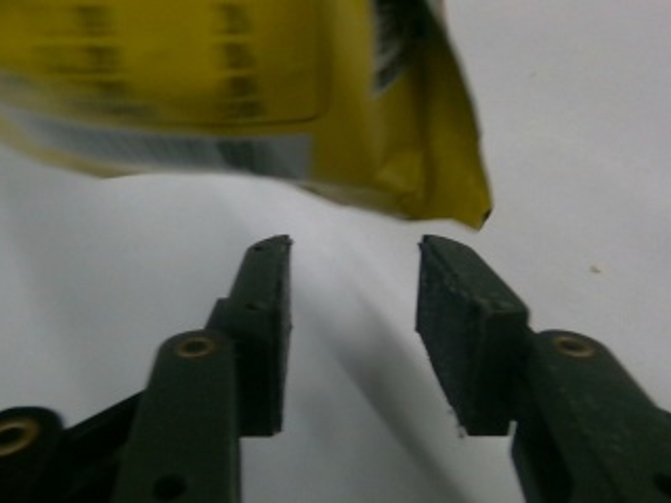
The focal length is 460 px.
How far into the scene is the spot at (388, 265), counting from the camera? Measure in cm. 14.3 cm
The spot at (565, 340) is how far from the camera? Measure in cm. 7.0 cm
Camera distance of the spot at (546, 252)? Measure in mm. 139 mm
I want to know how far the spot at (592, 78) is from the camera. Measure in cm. 18.0 cm
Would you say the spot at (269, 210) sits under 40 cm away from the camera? Yes
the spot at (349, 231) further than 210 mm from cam No
